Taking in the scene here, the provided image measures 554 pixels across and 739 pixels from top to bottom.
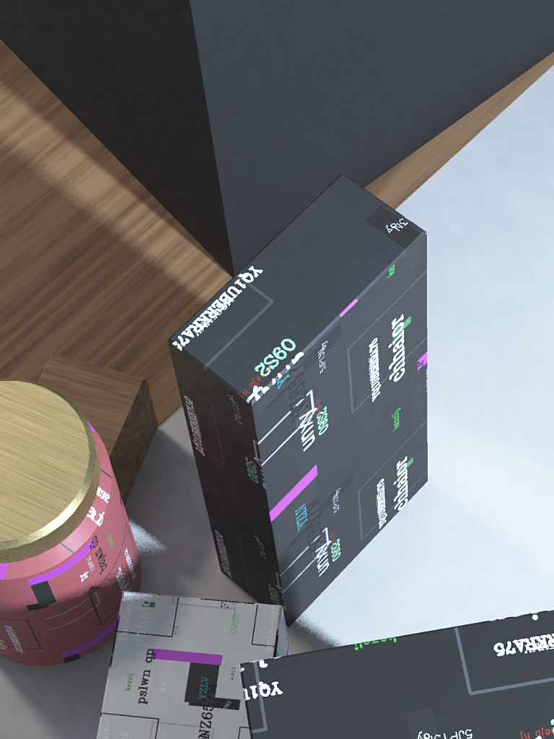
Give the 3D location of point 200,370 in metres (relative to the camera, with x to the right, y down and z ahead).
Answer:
(-0.024, 0.000, 0.604)

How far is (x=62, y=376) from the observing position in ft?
2.501

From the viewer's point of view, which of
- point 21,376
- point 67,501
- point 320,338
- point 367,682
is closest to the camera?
point 367,682

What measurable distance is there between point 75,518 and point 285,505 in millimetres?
72

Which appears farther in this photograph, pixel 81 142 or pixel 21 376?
pixel 81 142

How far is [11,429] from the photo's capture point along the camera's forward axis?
2.213 feet

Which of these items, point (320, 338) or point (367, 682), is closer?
point (367, 682)

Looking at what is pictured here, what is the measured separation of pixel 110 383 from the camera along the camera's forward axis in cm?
75.9

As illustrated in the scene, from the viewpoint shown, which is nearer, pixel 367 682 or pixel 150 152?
pixel 367 682

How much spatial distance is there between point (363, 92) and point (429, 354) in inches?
4.36

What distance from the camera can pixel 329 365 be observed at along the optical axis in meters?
0.621

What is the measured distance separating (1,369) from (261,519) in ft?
0.615

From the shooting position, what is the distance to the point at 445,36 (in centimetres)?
80.2

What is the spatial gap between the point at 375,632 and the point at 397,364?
127 mm

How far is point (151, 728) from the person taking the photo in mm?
655

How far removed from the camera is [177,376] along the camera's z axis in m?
0.625

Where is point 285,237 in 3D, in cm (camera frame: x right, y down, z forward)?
(0.3, -4.2, 62.1)

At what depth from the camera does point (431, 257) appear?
2.713 feet

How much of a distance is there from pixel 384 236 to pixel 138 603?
6.31 inches

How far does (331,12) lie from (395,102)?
0.285ft

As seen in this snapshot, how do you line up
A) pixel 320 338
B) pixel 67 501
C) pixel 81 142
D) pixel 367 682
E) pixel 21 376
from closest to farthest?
pixel 367 682 < pixel 320 338 < pixel 67 501 < pixel 21 376 < pixel 81 142

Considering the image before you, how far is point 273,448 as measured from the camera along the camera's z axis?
2.055 ft

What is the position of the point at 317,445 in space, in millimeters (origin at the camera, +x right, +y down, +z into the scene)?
(14, 26, 655)
